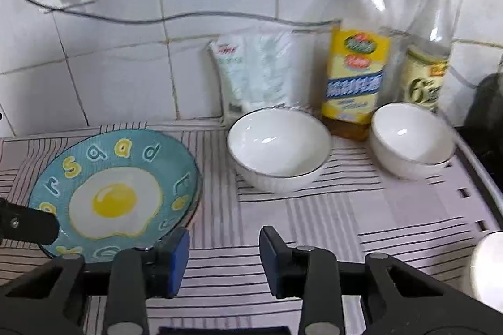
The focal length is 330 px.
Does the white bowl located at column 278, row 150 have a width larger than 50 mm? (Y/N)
Y
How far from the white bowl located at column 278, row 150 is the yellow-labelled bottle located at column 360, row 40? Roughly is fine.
17 cm
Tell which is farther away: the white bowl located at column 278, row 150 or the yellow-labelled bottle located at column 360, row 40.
The white bowl
